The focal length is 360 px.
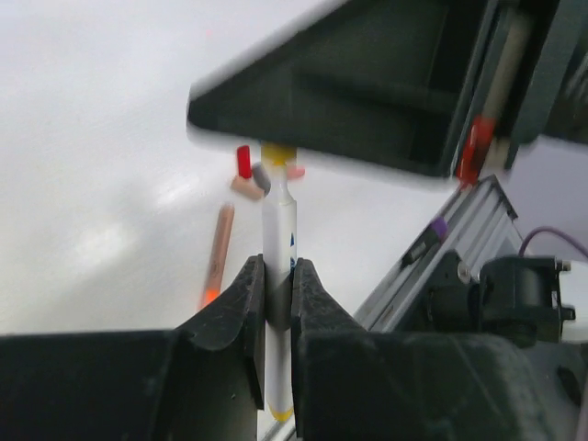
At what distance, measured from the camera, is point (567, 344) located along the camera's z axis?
0.625m

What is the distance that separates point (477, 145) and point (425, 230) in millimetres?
406

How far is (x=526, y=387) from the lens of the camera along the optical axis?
0.032 m

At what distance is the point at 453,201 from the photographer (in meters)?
0.566

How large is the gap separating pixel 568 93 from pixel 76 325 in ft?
0.955

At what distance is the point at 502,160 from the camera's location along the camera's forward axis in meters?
0.109

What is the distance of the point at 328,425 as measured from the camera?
0.030m

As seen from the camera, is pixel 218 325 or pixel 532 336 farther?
pixel 532 336

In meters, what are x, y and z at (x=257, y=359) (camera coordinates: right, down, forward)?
(-0.009, 0.030, 0.080)

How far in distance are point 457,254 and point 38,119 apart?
497 mm

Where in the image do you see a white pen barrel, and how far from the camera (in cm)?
[279, 230], 12.1 cm

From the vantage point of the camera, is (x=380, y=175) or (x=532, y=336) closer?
(x=532, y=336)

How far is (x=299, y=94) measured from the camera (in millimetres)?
108

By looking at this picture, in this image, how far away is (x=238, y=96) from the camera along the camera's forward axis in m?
0.107

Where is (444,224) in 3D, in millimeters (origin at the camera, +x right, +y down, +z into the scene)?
(213, -2, 518)

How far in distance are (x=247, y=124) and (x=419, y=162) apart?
0.054 m

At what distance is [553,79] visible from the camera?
0.102 m

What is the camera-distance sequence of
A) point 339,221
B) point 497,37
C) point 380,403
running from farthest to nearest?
point 339,221 → point 497,37 → point 380,403
